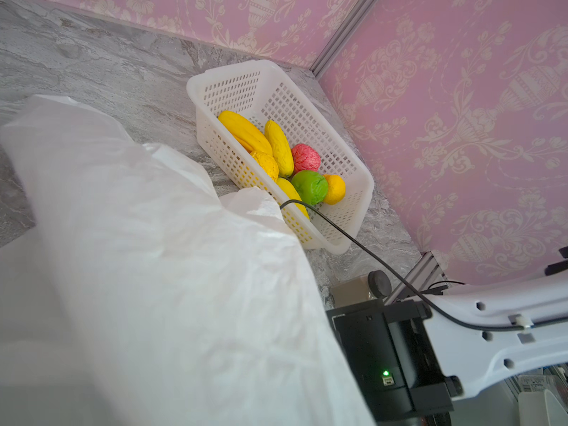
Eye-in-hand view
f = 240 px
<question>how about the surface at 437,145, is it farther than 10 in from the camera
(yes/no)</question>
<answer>yes</answer>
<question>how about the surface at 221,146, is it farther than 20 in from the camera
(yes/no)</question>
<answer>no</answer>
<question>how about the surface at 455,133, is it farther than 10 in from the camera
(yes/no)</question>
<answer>yes</answer>
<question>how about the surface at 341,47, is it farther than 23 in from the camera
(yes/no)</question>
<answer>yes</answer>
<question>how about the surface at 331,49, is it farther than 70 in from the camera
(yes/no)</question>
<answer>no</answer>
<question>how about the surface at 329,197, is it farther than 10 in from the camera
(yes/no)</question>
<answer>yes</answer>
